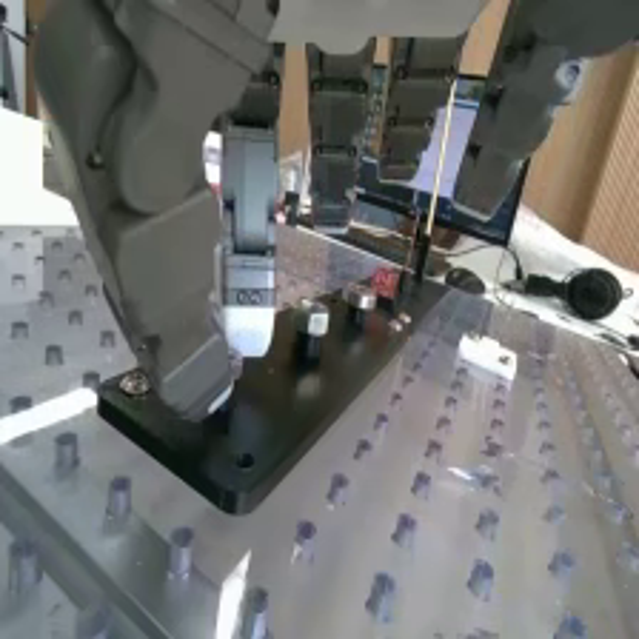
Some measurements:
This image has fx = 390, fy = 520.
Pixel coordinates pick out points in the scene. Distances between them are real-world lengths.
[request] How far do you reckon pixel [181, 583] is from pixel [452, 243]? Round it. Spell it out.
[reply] one hundred thirty-two centimetres
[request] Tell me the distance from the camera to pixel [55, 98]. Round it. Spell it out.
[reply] six centimetres
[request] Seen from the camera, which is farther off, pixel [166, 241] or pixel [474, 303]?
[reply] pixel [474, 303]
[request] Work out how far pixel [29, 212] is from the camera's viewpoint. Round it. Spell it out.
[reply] thirty centimetres
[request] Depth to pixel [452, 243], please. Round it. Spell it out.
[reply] one hundred thirty-one centimetres
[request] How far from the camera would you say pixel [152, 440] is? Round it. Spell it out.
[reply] twelve centimetres
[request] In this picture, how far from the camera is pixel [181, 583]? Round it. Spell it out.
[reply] nine centimetres
